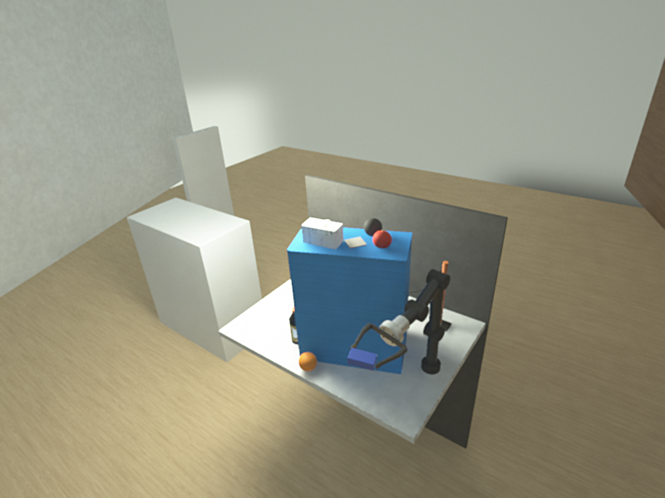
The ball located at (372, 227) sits 1.47m from the camera.
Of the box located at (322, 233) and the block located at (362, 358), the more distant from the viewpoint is the box.
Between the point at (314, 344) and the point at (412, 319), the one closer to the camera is the point at (412, 319).
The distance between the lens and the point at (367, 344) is 1.57m.
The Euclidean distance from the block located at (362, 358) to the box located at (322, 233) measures 0.46m.
